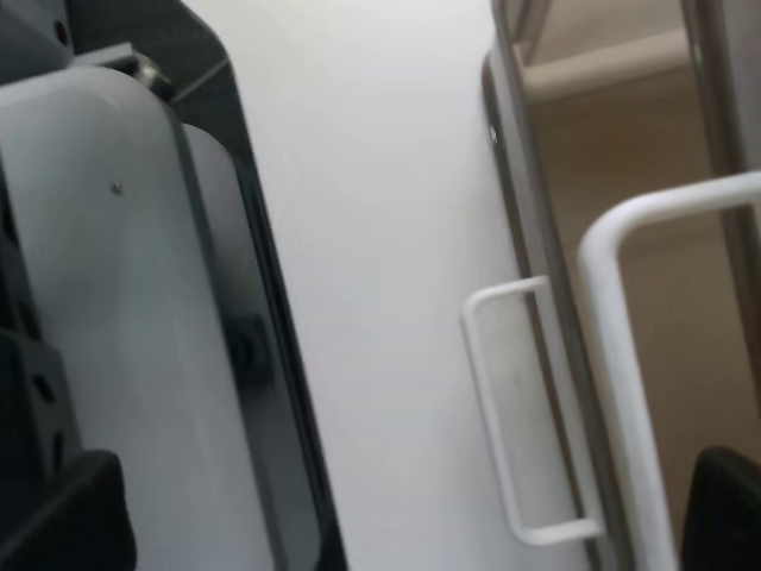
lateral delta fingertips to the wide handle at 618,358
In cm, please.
Right 3.8 cm

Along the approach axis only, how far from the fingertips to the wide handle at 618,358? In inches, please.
0.3 in

